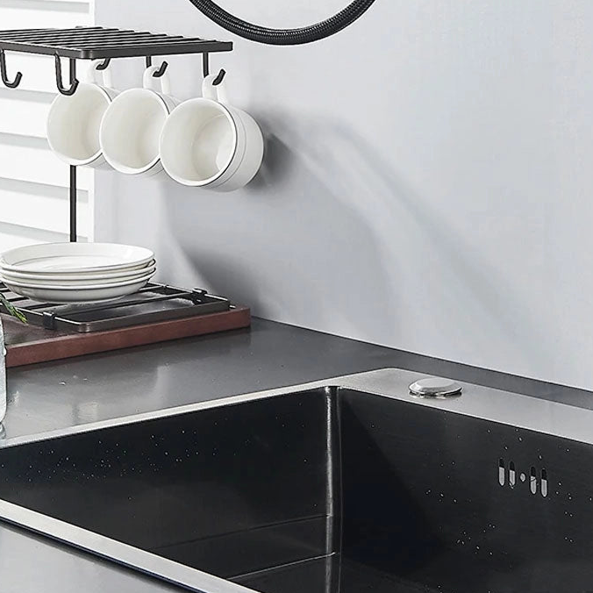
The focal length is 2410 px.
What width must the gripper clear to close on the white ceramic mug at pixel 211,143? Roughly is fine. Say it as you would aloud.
eight centimetres
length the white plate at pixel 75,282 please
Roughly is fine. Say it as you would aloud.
twelve centimetres
